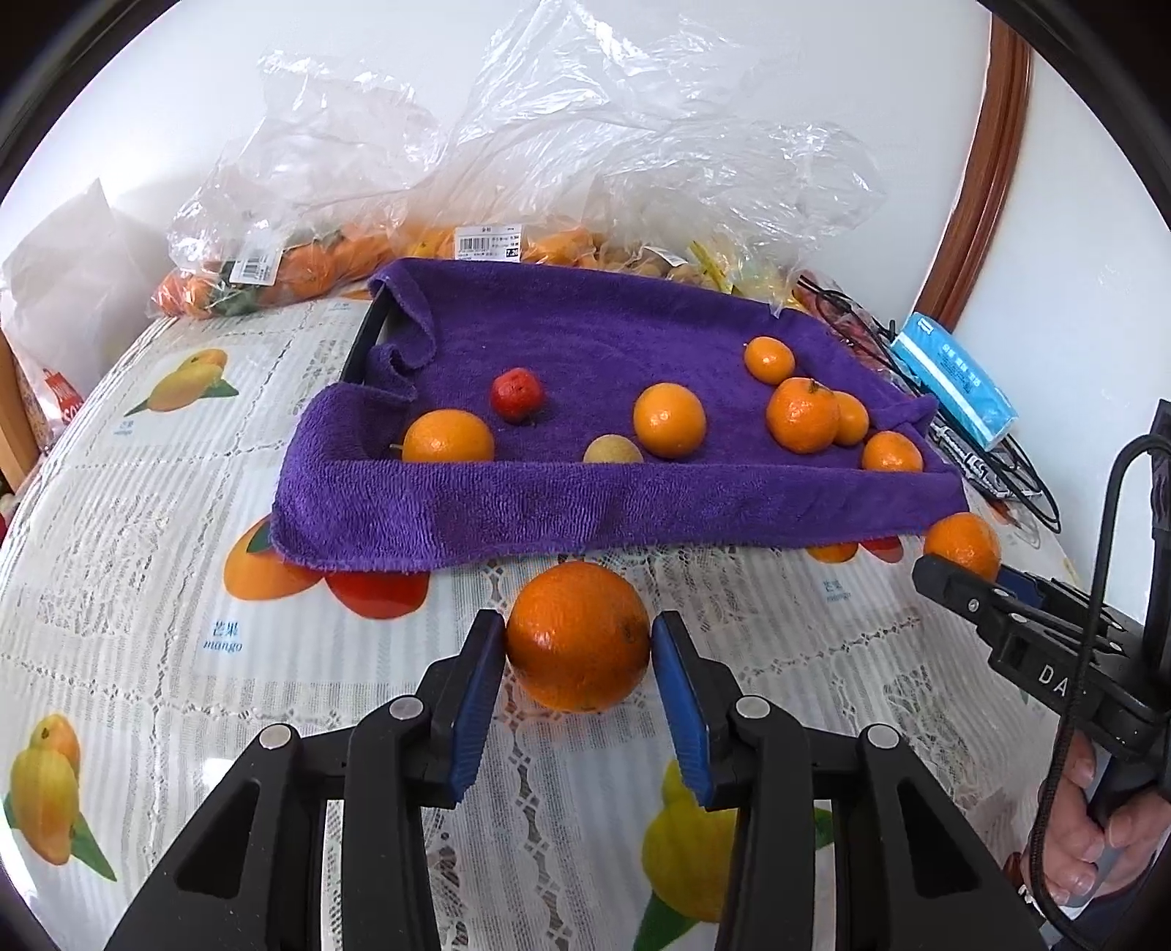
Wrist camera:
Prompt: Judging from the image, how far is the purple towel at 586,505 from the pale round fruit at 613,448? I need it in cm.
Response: Around 3.6 cm.

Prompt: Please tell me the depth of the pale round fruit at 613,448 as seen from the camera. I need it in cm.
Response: Maybe 17.1 cm.

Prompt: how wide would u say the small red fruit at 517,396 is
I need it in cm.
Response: roughly 2.4 cm

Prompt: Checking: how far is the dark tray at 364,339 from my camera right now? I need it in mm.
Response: Approximately 185 mm.

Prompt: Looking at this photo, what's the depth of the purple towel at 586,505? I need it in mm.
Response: 144 mm.

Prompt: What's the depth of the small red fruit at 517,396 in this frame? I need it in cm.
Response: It's 18.8 cm away.

